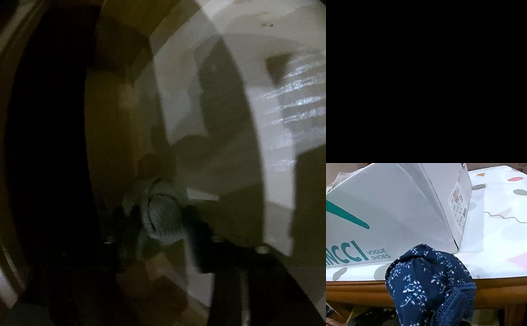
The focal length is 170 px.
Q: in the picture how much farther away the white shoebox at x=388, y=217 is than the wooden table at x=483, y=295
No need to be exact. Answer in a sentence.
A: It's 0.03 metres farther away.
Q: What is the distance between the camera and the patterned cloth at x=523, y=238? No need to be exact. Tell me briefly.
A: Approximately 0.14 metres.
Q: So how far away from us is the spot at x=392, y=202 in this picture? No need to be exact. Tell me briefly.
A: Estimated at 0.15 metres.
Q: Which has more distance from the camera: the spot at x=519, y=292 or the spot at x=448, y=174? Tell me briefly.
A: The spot at x=448, y=174, by depth.
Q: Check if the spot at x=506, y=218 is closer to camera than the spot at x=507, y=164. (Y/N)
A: Y
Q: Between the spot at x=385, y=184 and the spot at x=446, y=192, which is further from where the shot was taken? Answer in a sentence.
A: The spot at x=446, y=192 is more distant.
